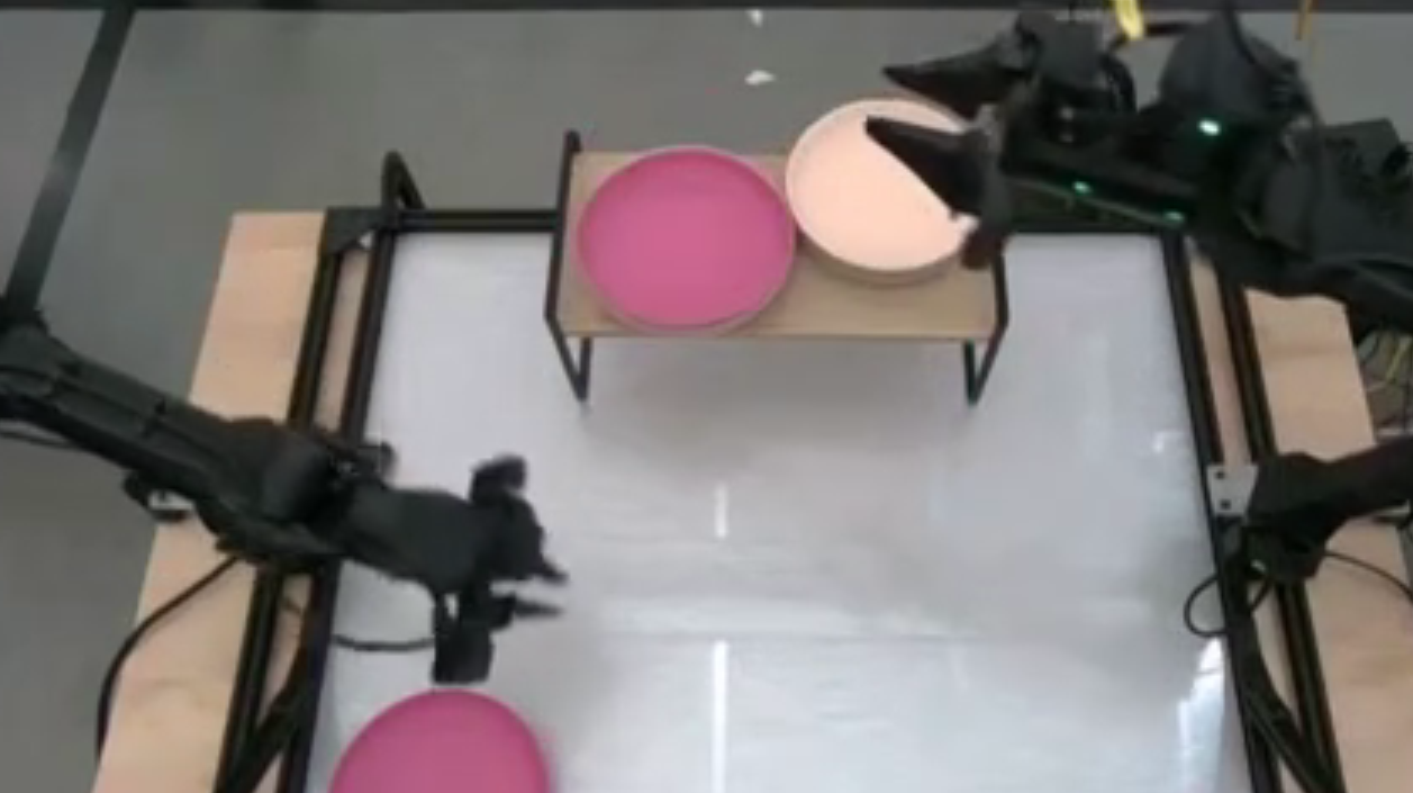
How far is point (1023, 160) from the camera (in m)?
0.644
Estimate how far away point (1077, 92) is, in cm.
58.4
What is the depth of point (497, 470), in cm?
85.6
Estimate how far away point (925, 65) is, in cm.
67.0
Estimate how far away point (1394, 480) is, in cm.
79.3
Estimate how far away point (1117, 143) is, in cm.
63.5
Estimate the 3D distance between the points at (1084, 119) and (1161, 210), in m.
0.102
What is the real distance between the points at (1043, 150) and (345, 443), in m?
0.503
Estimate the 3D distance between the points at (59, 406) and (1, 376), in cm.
3.9
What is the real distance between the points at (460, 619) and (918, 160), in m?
0.480
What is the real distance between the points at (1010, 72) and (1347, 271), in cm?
23.2
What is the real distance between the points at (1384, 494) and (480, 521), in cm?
68.1
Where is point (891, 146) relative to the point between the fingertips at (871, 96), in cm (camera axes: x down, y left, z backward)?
3.4, -1.1, 1.0
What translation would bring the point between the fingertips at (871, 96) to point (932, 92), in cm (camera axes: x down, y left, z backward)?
-0.7, -4.1, -1.9
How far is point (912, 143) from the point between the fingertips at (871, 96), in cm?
4.6
